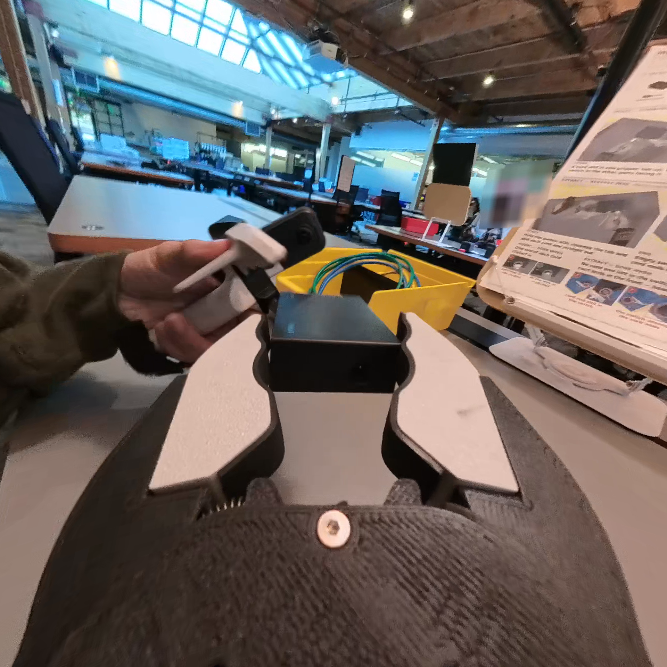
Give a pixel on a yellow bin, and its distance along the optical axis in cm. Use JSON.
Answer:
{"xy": [426, 299], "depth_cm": 42.4}

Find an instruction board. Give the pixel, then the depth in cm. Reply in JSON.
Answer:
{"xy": [595, 234], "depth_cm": 38.1}

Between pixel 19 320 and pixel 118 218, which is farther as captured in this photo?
pixel 118 218

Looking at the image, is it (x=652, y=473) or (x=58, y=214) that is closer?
(x=652, y=473)

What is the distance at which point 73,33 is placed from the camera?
4.31 metres

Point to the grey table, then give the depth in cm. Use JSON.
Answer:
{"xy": [332, 440], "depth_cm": 25.7}

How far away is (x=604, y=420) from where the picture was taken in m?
0.37

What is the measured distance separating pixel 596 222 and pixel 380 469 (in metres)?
0.45

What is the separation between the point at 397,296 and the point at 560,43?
633.5 cm

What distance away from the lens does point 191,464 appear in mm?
64

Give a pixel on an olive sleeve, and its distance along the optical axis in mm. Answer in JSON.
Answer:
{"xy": [43, 317], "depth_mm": 209}

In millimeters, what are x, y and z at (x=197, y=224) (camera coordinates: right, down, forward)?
(-381, -305, 784)

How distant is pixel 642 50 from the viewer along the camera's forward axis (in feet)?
1.87

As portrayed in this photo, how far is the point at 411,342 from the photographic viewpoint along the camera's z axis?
10.5cm

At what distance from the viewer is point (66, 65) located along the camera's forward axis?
4.57 metres

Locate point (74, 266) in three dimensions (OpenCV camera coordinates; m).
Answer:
(-0.199, -0.051, 0.215)

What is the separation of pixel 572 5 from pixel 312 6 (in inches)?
135.19

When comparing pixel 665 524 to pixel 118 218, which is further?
pixel 118 218

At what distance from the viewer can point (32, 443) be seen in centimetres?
20.2

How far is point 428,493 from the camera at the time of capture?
0.07 m

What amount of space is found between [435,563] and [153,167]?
3721 millimetres

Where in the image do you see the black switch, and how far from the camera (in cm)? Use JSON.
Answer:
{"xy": [334, 346], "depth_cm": 10.8}
